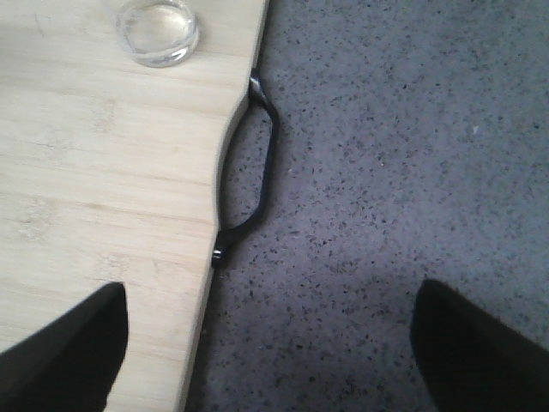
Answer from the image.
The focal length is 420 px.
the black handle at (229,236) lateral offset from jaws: 0.9 in to the left
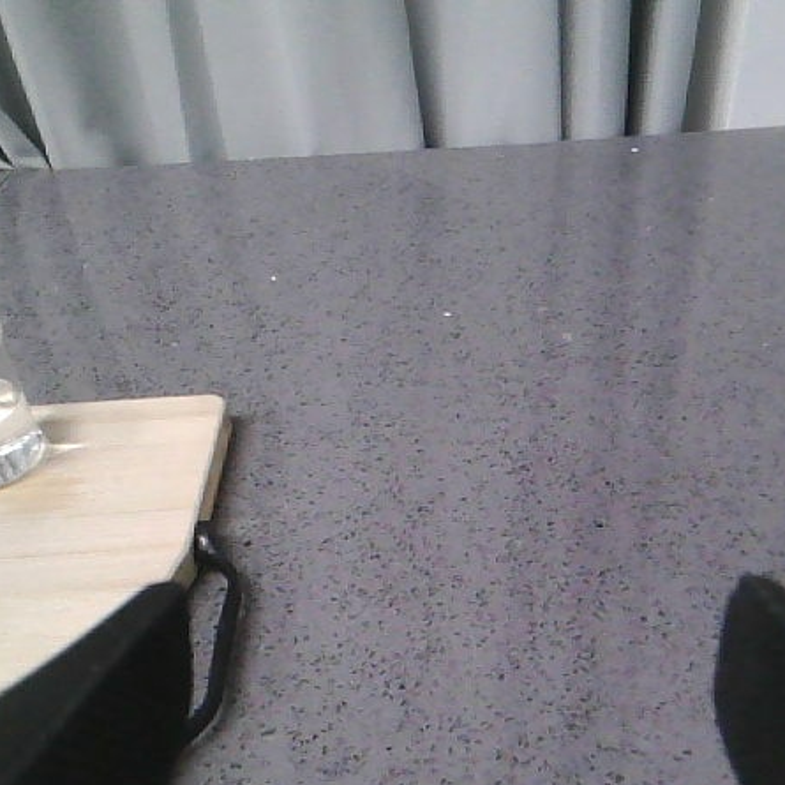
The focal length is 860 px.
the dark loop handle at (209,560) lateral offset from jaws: 3.9 in to the left
